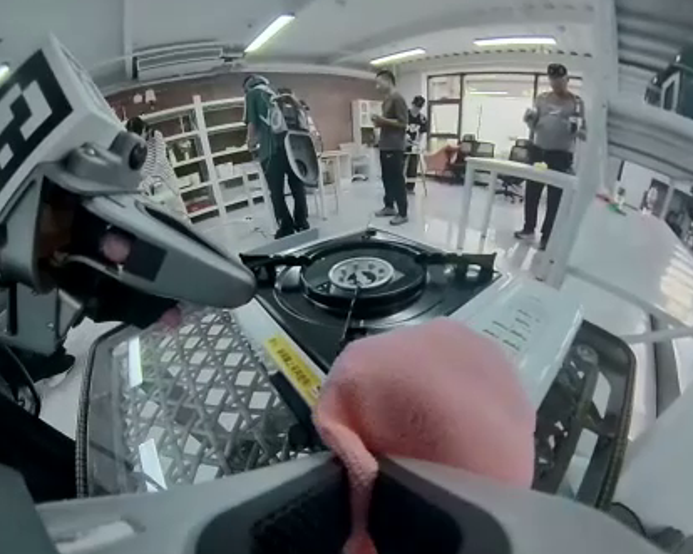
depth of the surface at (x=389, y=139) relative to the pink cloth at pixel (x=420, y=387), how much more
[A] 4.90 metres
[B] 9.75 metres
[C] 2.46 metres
C
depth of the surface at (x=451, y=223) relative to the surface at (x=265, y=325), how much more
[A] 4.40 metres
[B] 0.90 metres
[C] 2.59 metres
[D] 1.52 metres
C
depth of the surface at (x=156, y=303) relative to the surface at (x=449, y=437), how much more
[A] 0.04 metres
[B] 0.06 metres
B
